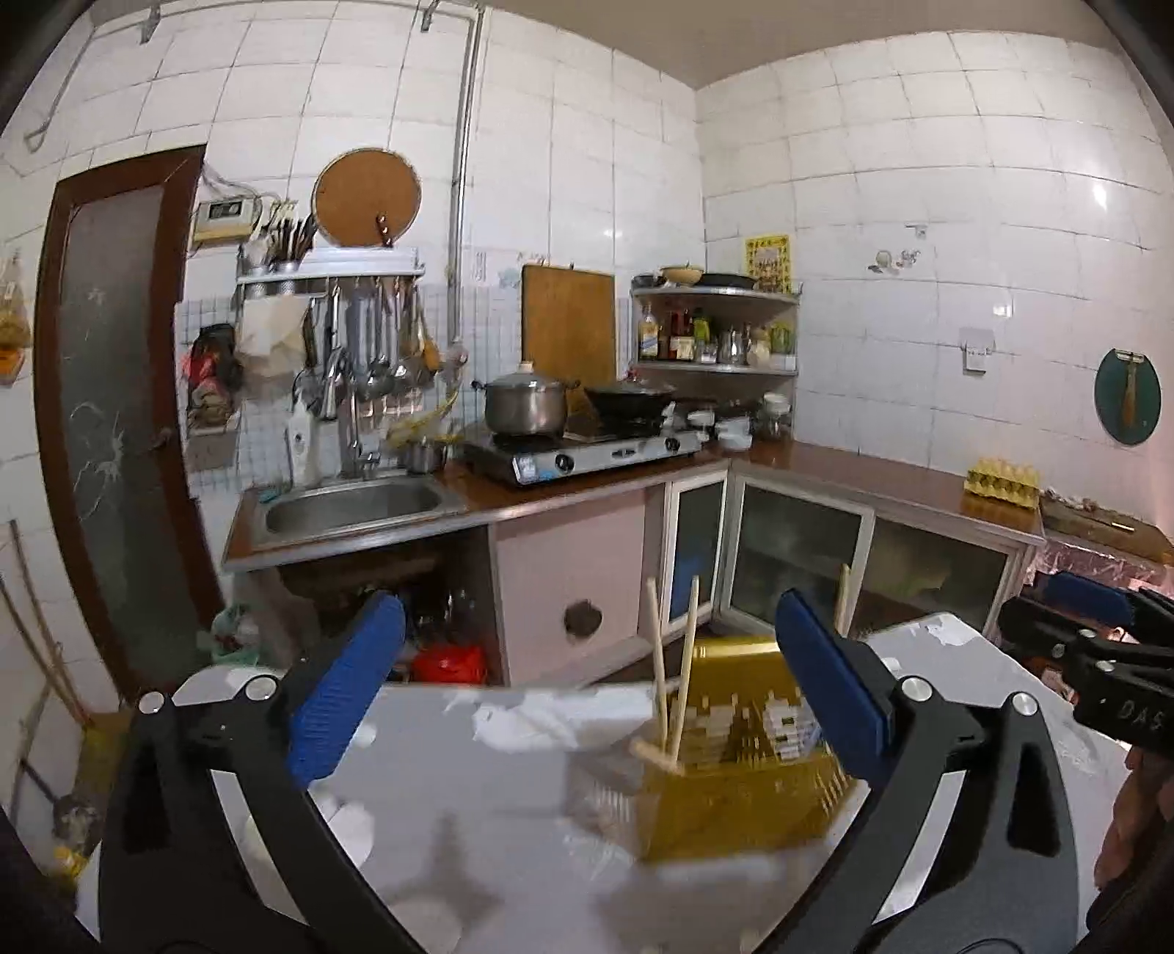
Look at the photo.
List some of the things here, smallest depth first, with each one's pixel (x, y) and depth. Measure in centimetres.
yellow plastic basket: [752, 775]; 21.1 cm
stainless steel sink: [348, 507]; 101.3 cm
round wooden board: [360, 186]; 110.2 cm
silver cooking pot: [523, 402]; 123.3 cm
gas stove: [586, 445]; 127.1 cm
silver cooking pot: [422, 455]; 132.6 cm
black wok: [622, 401]; 144.9 cm
white bowl: [736, 442]; 166.9 cm
wooden cutting board: [569, 315]; 167.8 cm
white bowl: [739, 425]; 186.8 cm

